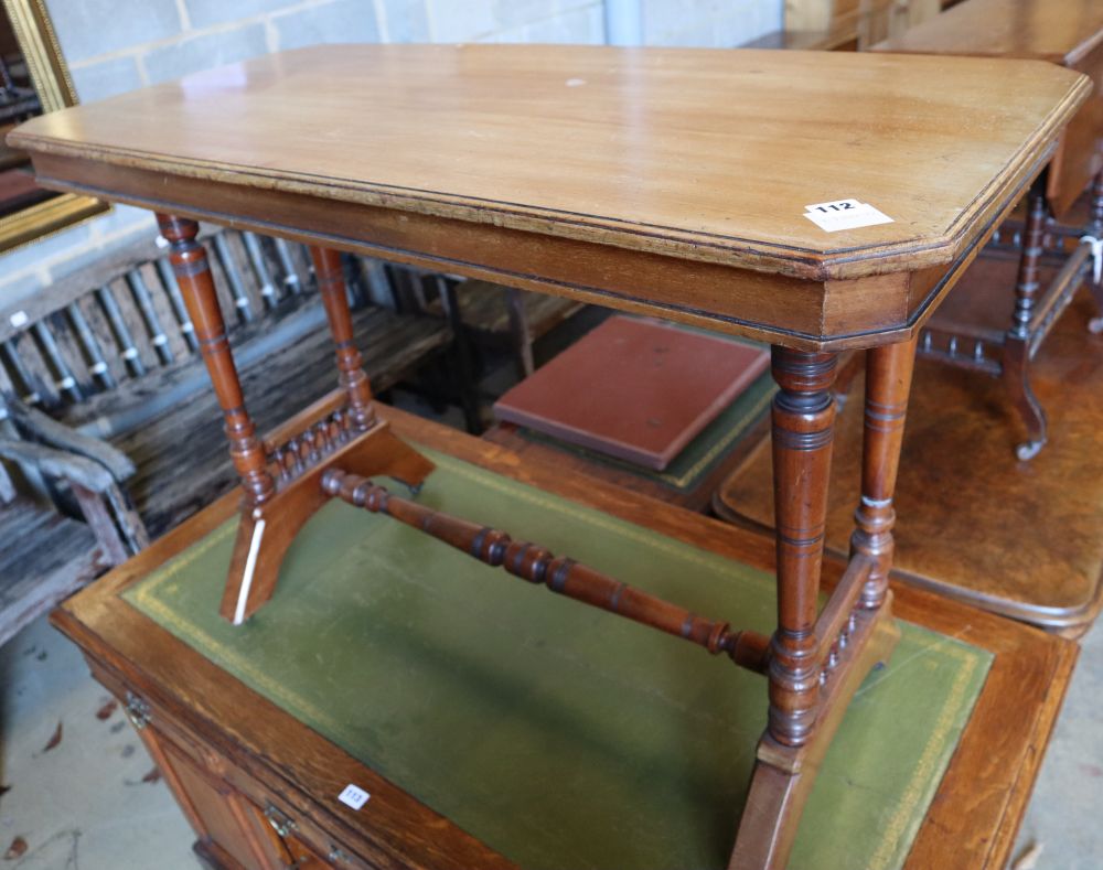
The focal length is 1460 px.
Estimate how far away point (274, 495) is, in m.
1.698
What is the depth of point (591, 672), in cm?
153.2
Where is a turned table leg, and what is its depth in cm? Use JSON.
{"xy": [798, 533], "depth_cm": 116.8}
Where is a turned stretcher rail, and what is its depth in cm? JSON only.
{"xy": [554, 571], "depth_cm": 148.5}
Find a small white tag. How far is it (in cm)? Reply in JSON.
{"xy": [844, 215], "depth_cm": 101.1}
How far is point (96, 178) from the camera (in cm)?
144.9
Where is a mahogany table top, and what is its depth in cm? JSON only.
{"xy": [596, 169], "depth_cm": 114.1}
